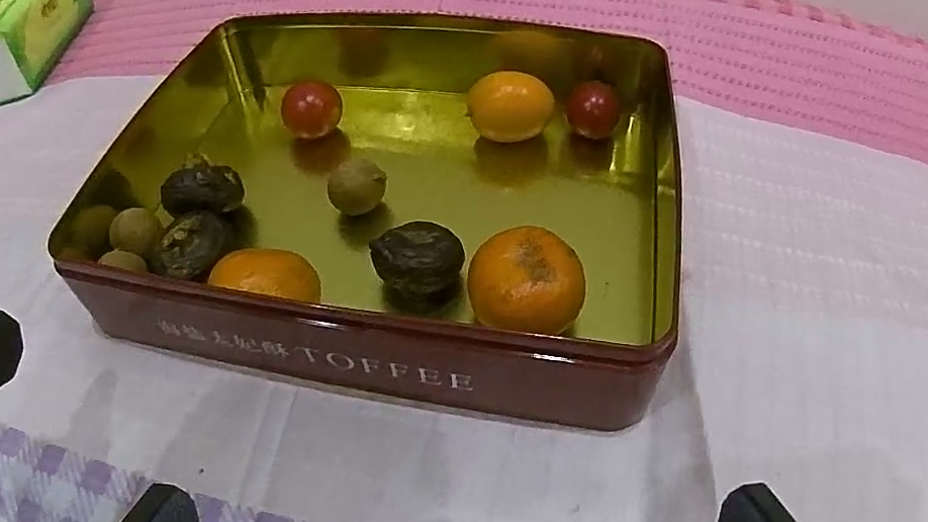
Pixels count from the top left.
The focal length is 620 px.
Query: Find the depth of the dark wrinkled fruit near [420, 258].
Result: Approximately 0.226 m.
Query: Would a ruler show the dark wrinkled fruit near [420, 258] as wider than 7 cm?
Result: No.
